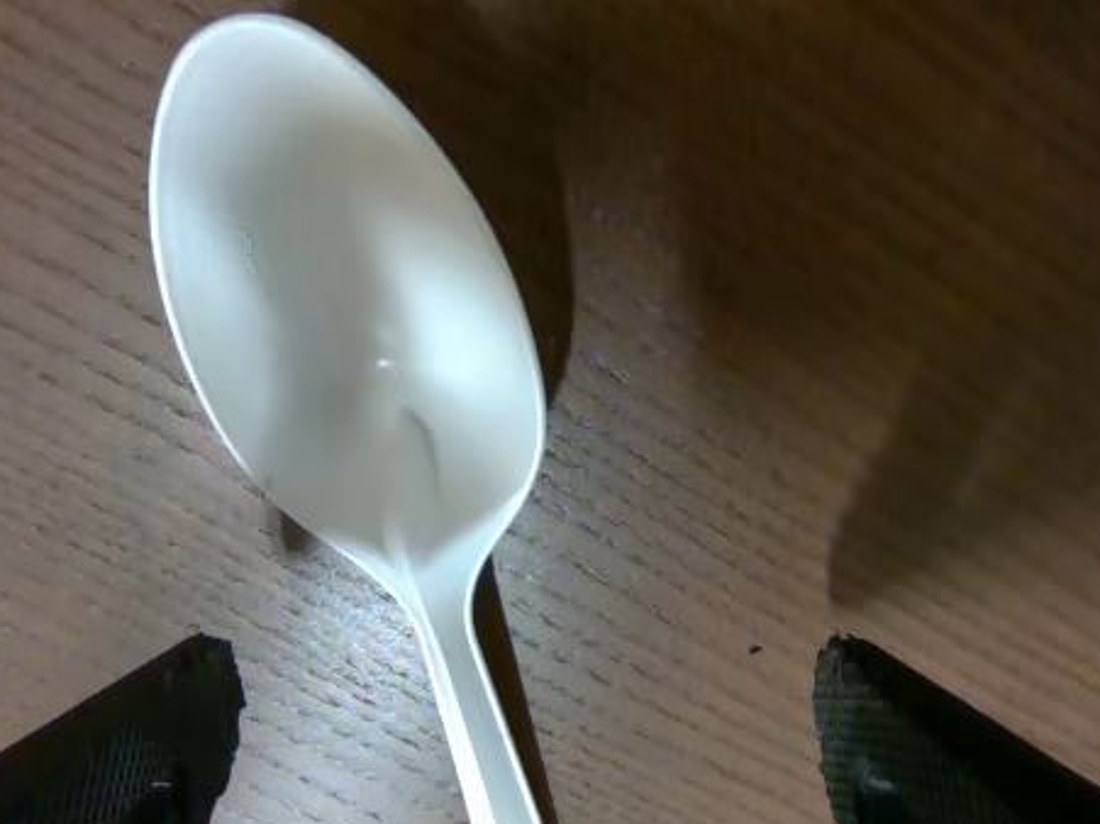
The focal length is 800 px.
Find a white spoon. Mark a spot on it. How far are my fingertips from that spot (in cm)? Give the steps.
Where the fingertips would meet: at (510, 681), depth: about 9.5 cm
White spoon: at (335, 279), depth: about 8.5 cm
Forward = object depth - fingertip depth = 8.5 - 9.5 = -1.0 cm
Right of the fingertips: about -1.9 cm
Down from the fingertips: about -4.7 cm
Distance = sqrt(forward^2 + right^2 + down^2) = sqrt((-1.0)^2 + (-1.9)^2 + (-4.7)^2) = 5.2 cm
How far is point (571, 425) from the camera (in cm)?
9.6
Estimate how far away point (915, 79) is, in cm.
7.7
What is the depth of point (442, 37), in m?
0.079
